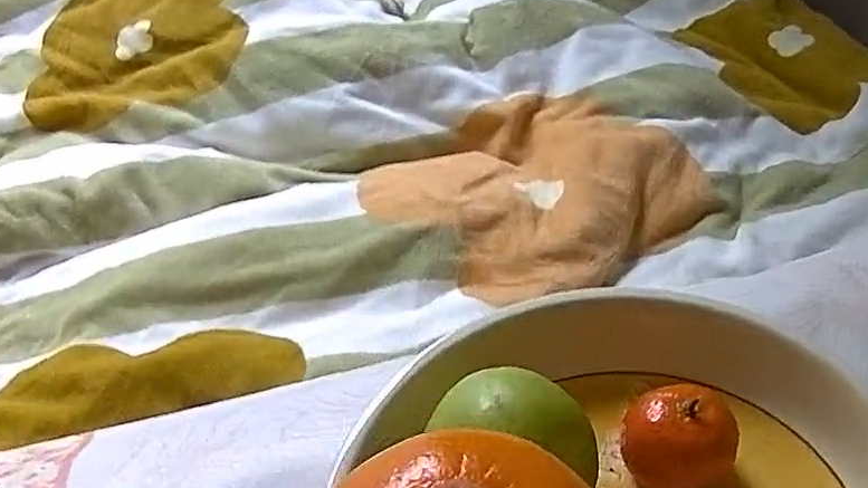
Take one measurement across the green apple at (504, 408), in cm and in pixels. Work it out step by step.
Actual size ≈ 4.8 cm
Endpoints: (449, 390), (596, 440)
Apparent size = √((596 − 449)² + (440 − 390)²) = 155 px
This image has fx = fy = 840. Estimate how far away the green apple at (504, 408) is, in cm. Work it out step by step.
Depth = focal length × actual size ÷ apparent size = 840 × 4.8 ÷ 155 = 26.0 cm
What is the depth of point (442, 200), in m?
0.644
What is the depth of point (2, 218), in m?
0.654
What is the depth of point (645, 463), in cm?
26.7
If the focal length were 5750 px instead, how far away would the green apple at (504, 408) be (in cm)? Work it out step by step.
Depth = focal length × actual size ÷ apparent size = 5750 × 4.8 ÷ 155 = 178.1 cm
